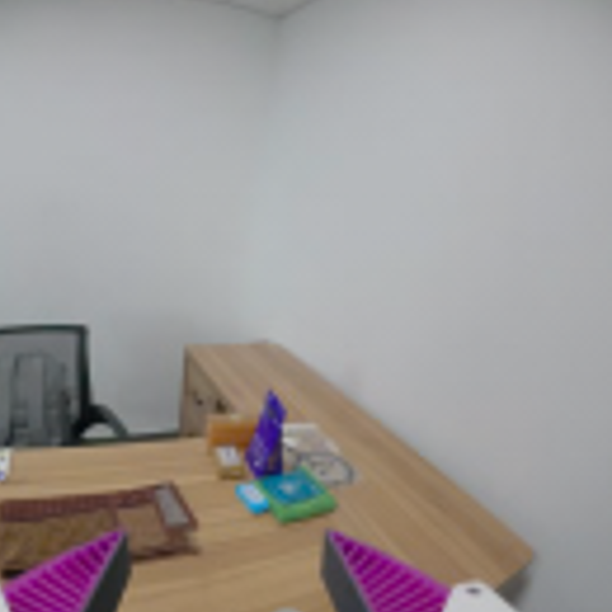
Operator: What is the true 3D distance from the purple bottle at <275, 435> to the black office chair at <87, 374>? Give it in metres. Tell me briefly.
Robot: Best guess: 0.85 m.
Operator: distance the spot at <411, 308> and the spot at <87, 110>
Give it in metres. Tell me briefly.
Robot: They're about 1.67 m apart.
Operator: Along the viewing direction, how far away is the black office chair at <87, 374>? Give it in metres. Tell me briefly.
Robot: About 1.33 m.
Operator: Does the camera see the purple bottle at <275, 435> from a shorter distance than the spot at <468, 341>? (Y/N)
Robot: Y
